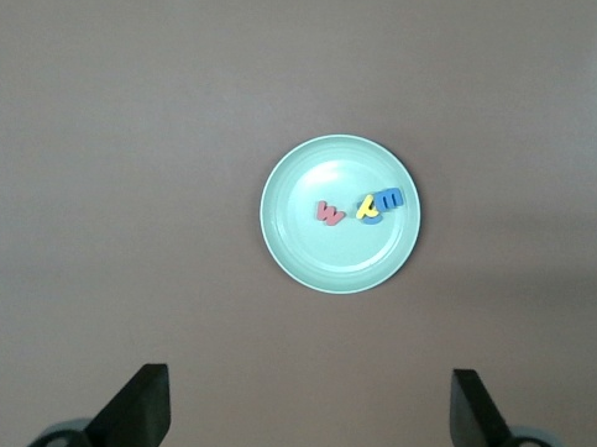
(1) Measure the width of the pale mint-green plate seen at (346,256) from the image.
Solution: About 20.0 centimeters
